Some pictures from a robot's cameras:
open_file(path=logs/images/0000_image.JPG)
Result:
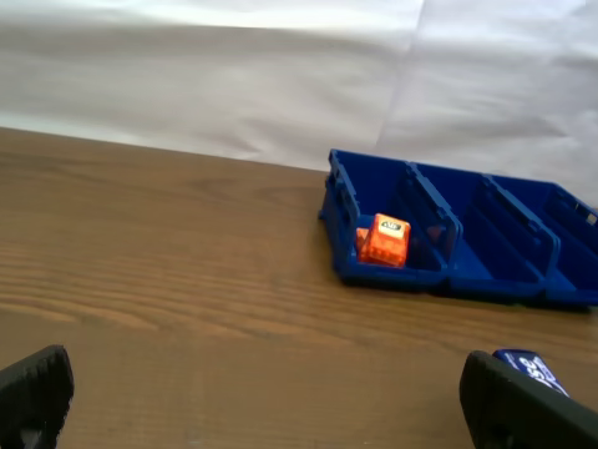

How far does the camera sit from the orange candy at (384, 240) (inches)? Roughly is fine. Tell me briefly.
About 16 in.
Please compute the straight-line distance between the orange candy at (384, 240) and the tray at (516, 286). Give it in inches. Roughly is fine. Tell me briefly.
That's roughly 5 in.
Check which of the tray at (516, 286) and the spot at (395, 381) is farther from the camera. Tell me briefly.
The tray at (516, 286) lies farther out.
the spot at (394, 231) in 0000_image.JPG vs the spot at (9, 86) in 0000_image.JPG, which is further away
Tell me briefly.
The spot at (9, 86) in 0000_image.JPG, by depth.
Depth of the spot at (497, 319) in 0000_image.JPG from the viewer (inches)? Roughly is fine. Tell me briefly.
That's 16 in.
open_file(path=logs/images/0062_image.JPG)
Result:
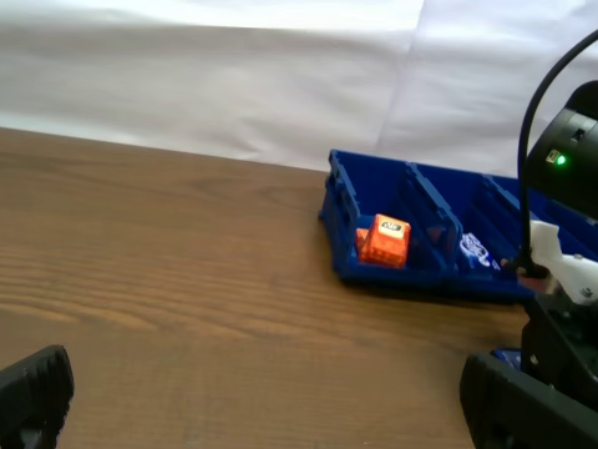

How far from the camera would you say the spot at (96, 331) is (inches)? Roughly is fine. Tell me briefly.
Close to 11 in.
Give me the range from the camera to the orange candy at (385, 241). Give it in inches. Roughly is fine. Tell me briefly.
Approximately 16 in.
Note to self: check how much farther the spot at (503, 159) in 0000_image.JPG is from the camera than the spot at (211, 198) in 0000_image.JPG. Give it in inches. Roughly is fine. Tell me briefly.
That's about 6 in.
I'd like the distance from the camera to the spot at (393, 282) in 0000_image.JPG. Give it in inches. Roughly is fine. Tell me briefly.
It's 16 in away.
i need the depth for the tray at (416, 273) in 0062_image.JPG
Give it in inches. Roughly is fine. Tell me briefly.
Somewhere near 15 in.
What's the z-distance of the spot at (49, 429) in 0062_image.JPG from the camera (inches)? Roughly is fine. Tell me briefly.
Approximately 3 in.
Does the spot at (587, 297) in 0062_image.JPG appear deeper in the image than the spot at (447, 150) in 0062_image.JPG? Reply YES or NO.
NO
